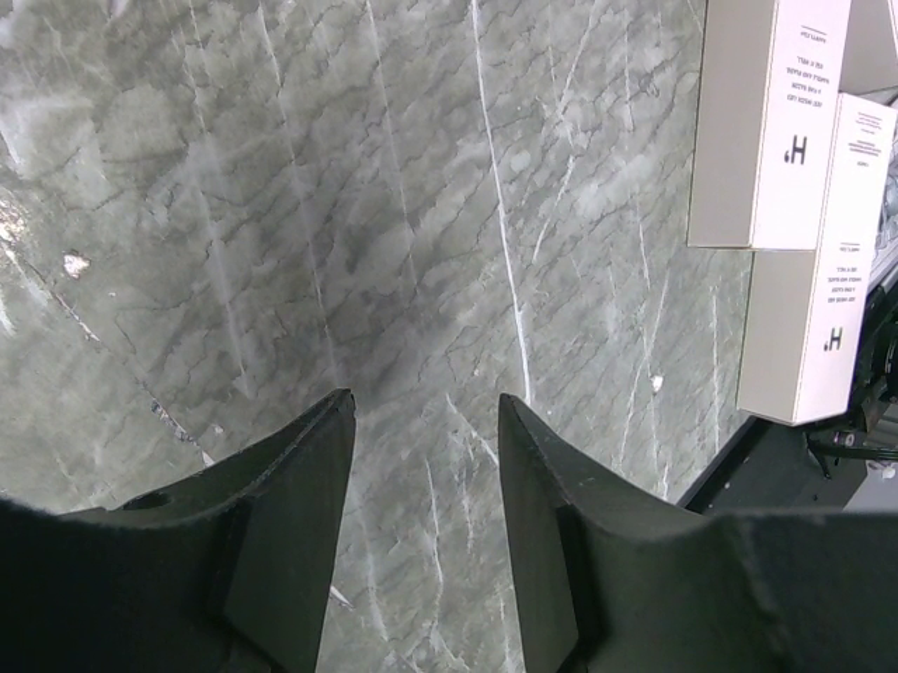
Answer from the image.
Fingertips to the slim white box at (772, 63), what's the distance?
About 210mm straight-line.
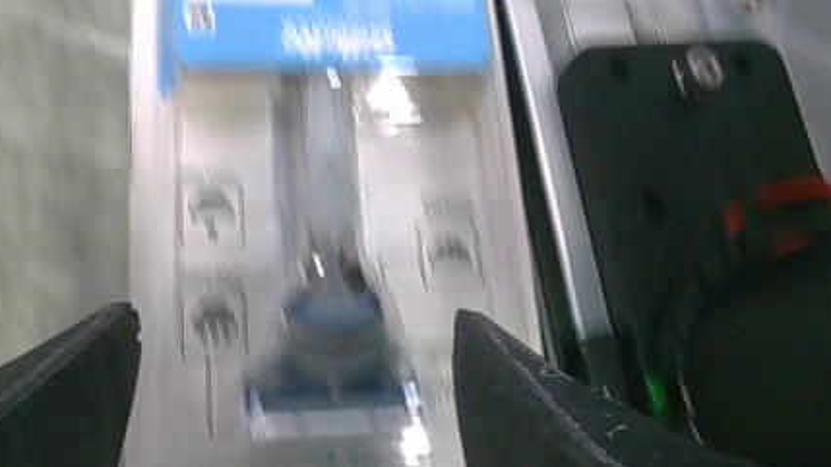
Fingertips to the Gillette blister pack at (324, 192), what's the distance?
About 48mm straight-line.
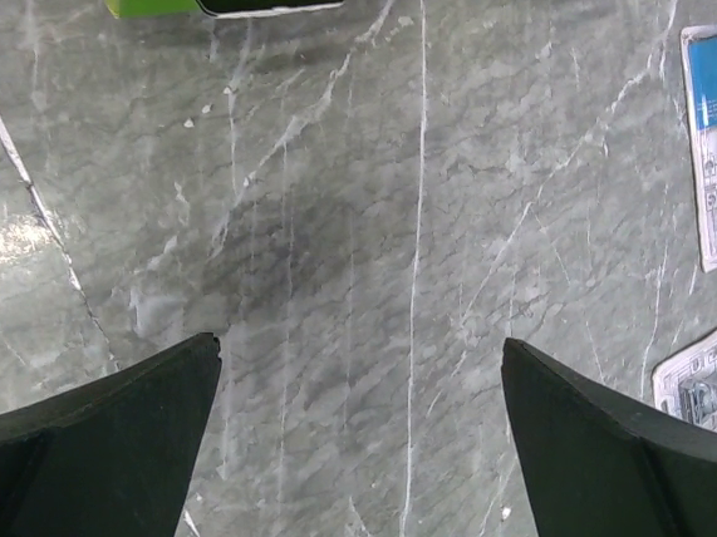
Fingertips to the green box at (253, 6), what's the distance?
About 123mm straight-line.
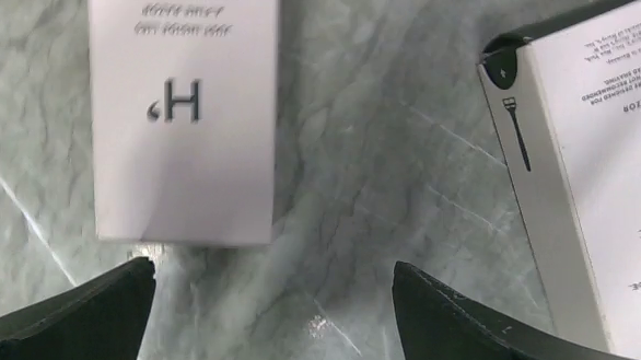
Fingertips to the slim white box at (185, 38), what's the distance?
About 79mm straight-line.
